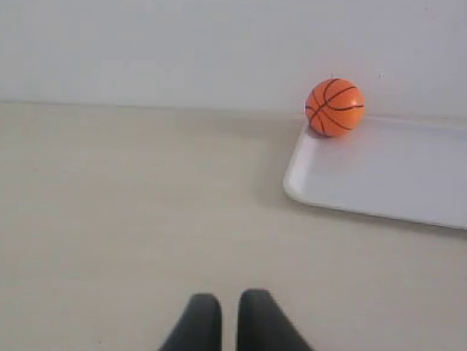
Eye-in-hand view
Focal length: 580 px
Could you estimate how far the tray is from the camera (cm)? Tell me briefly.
That's 55.5 centimeters.
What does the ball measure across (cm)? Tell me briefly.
5.9 centimeters
